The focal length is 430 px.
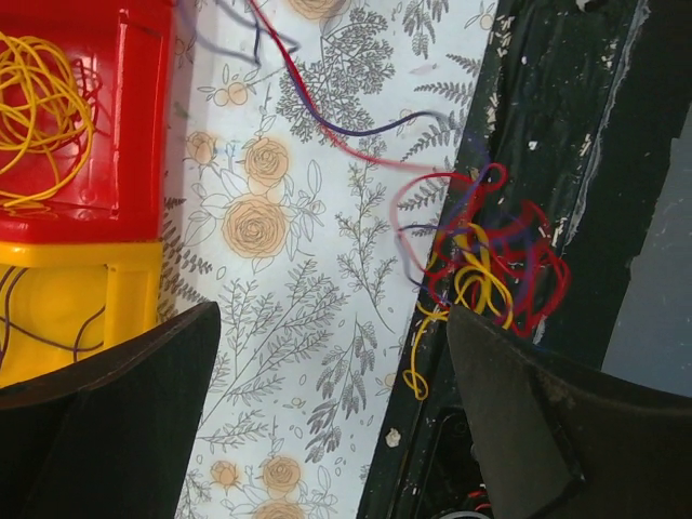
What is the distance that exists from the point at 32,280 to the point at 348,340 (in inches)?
7.85

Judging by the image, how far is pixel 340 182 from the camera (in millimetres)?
264

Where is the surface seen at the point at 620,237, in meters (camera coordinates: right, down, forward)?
(0.192, -0.018, 0.286)

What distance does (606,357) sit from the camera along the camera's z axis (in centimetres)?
30.2

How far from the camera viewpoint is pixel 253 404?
28.7 cm

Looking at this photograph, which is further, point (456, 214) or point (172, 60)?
point (456, 214)

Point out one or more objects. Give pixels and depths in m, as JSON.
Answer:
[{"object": "black strip", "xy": [583, 161], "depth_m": 0.278}, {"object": "floral-patterned table", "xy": [292, 357], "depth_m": 0.283}]

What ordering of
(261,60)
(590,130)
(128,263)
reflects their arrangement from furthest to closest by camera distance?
(590,130) → (261,60) → (128,263)

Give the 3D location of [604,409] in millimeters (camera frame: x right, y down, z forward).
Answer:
(40, 22, 63)

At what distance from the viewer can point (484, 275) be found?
28.7 cm

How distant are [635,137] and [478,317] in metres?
0.233

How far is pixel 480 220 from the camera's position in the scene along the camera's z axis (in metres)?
0.281

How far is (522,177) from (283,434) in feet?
0.776

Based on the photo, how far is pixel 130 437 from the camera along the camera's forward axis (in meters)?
0.086

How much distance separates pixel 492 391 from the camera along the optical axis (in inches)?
4.21

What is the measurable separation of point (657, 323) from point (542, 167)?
0.145 meters

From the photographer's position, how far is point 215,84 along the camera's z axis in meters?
0.248
